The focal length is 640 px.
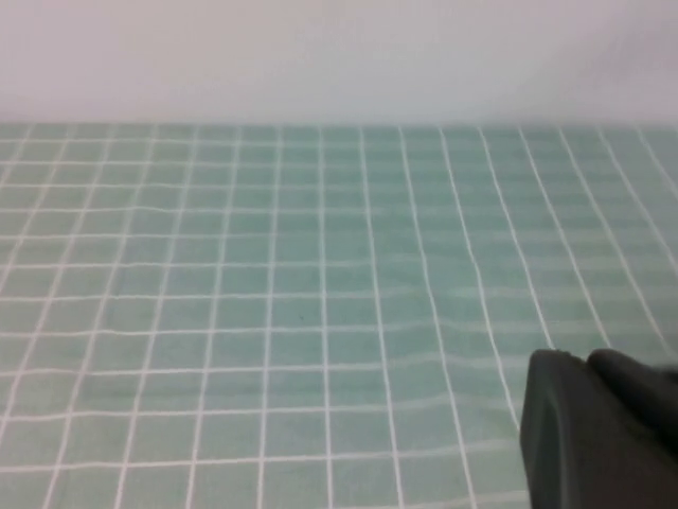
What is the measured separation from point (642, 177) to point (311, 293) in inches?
15.27

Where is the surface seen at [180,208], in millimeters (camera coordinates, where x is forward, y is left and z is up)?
(668, 161, 57)

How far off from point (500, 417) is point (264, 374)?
0.185 meters

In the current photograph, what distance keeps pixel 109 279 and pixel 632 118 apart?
2.032 ft

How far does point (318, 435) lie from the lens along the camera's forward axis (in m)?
0.474

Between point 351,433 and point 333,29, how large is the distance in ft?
1.422

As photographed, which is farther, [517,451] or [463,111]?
[463,111]

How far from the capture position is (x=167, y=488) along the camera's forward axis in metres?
0.447

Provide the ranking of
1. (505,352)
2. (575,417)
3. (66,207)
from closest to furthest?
(575,417) < (505,352) < (66,207)

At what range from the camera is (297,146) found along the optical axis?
74.7 centimetres

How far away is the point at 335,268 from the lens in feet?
1.968

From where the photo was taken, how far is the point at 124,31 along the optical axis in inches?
27.47

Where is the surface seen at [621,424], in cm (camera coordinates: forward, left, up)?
(8.3, -3.7, -2.1)

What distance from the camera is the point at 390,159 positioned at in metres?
0.725

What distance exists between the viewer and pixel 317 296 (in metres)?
0.575

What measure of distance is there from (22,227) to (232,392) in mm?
309

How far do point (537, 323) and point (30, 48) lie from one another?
2.004 ft

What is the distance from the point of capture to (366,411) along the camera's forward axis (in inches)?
19.20

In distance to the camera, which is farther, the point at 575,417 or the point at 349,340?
the point at 349,340

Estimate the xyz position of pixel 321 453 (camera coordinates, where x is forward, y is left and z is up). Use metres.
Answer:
(0.463, 0.010, -0.137)

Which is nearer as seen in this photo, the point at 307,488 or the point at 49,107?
the point at 307,488

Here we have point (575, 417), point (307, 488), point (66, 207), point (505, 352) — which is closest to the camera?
point (575, 417)

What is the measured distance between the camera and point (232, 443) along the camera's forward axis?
471mm
